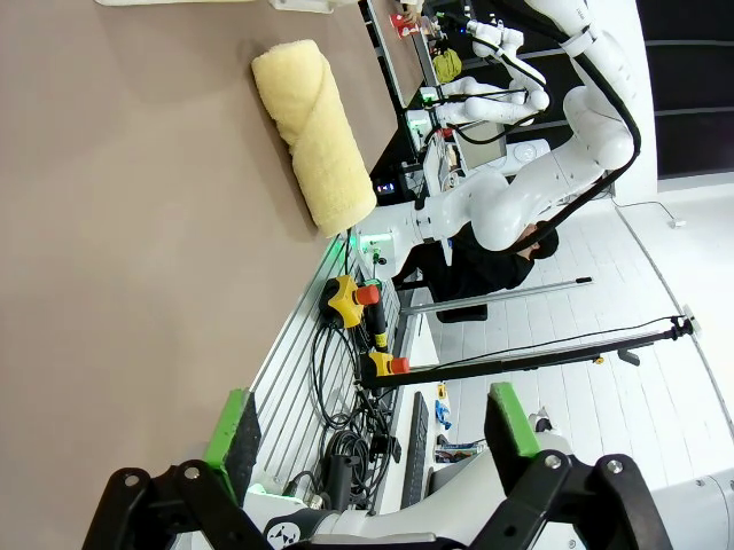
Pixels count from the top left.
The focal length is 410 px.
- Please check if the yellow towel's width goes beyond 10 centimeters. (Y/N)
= N
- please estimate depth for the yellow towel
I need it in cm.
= 40.8
